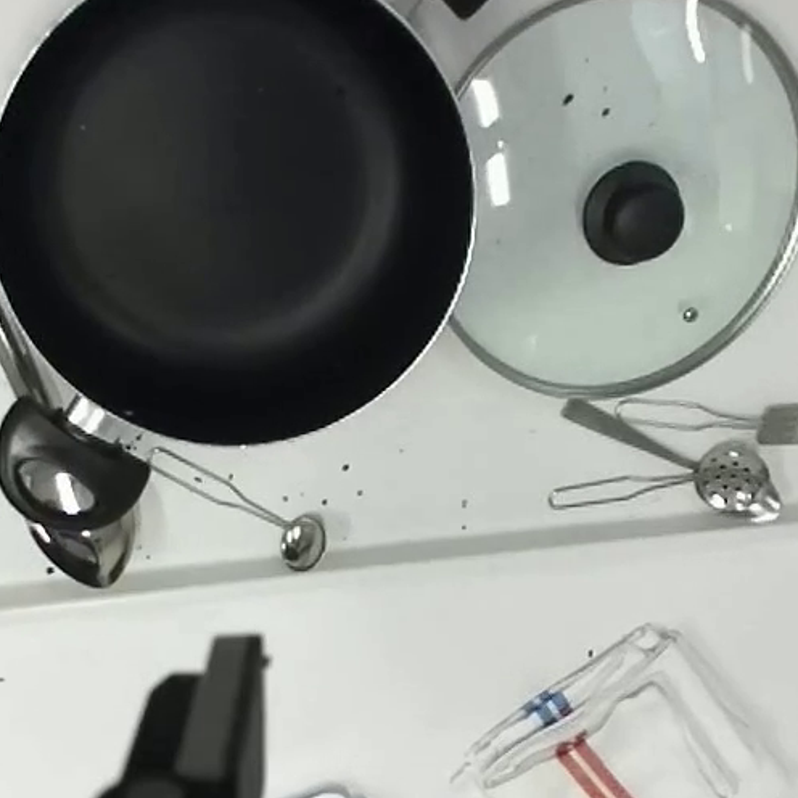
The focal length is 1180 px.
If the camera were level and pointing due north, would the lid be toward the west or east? east
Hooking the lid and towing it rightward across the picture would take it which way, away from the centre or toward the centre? away from the centre
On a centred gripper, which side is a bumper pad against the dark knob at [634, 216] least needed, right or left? left
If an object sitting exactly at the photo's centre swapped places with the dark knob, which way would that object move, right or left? right
